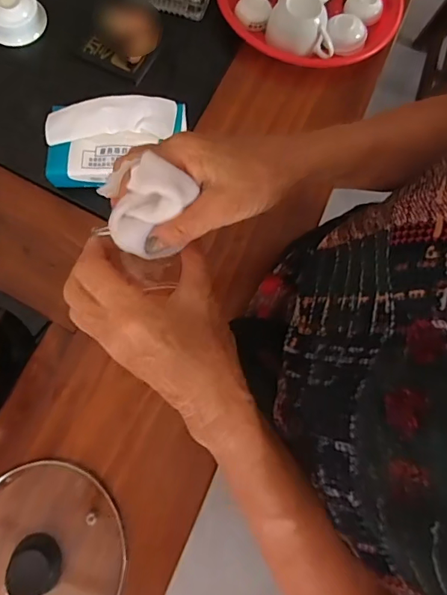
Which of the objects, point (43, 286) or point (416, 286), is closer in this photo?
point (416, 286)

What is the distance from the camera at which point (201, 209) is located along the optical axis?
281 millimetres

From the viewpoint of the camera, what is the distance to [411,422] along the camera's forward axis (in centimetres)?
26.1

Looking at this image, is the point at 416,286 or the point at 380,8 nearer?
the point at 416,286

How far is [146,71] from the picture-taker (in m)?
0.57

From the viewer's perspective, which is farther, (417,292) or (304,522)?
(304,522)

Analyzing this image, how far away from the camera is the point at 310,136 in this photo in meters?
0.30

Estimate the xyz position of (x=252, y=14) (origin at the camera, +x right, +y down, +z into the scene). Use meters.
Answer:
(0.040, -0.392, 0.578)

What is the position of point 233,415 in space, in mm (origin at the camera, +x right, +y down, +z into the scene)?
(3, 59, 298)

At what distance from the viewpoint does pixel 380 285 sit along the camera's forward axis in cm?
31.3

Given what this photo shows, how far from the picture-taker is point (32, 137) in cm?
55.2

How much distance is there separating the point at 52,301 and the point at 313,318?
0.30m

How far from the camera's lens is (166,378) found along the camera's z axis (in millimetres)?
297

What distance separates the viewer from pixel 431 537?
0.820ft

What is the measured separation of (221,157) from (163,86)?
0.39 meters

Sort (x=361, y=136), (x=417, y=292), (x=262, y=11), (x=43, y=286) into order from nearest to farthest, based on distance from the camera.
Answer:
(x=417, y=292) → (x=361, y=136) → (x=43, y=286) → (x=262, y=11)

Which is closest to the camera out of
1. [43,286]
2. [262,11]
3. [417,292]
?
[417,292]

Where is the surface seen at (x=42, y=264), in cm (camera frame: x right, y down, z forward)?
(-20.6, -4.5, 52.8)

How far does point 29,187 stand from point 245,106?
0.973 feet

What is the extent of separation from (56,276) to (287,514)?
34.0 cm

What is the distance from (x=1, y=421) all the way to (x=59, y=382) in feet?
0.22

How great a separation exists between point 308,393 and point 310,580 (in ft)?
0.31

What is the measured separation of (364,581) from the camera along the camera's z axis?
31.6 cm
